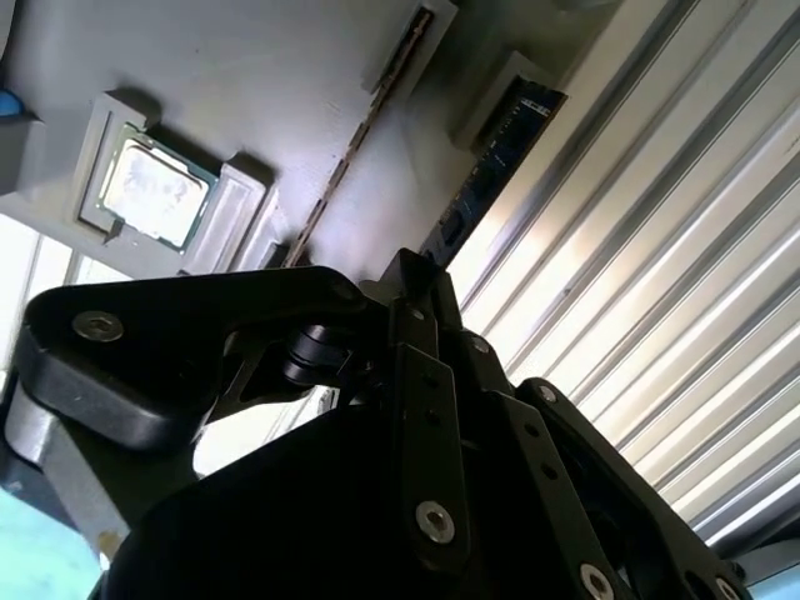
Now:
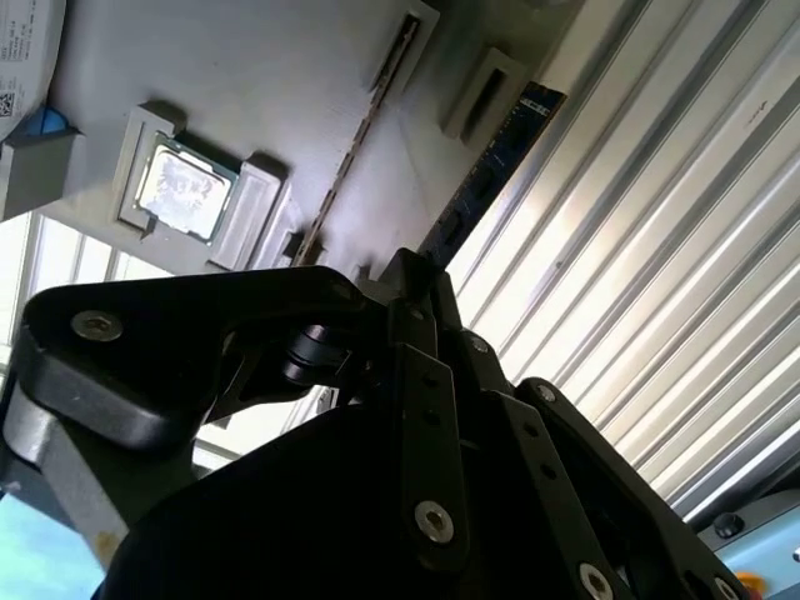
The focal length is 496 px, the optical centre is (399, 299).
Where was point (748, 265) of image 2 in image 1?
[771, 303]
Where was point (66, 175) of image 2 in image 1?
[21, 166]
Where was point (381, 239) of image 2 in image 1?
[376, 256]
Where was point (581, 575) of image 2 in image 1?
on the gripper
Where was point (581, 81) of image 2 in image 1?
[608, 94]
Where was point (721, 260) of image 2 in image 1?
[743, 296]
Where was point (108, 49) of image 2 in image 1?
[71, 25]
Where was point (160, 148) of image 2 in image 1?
[129, 142]
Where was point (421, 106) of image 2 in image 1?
[429, 112]
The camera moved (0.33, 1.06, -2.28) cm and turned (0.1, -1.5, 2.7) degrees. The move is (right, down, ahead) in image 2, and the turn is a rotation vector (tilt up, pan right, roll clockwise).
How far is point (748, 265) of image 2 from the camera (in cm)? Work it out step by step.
In image 1: (771, 303)
Lens distortion: small
Without the rotation = (771, 303) rotated by (-0.1, 1.5, -2.7) degrees = (791, 286)
Shift in x = 791 - 748 = 43 px
Pixels from centre = 791 - 399 = 392 px
Depth = (focal length × move right - pixels from centre × move ahead) / shift = (496 × 0.33 - 392 × (-2.28)) / 43 = (163.68 - (-893.76)) / 43 = 1057.44 / 43 = 24.6 cm
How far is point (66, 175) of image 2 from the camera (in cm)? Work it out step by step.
In image 1: (21, 166)
Lens distortion: small
Without the rotation = (21, 166) rotated by (-0.1, 1.5, -2.7) degrees = (36, 187)
Shift in x = 36 - 66 = -30 px
Pixels from centre = 36 - 399 = -363 px
Depth = (focal length × move right - pixels from centre × move ahead) / shift = (496 × 0.33 - (-363) × (-2.28)) / (-30) = (163.68 - 827.64) / (-30) = -663.96 / (-30) = 22.1 cm
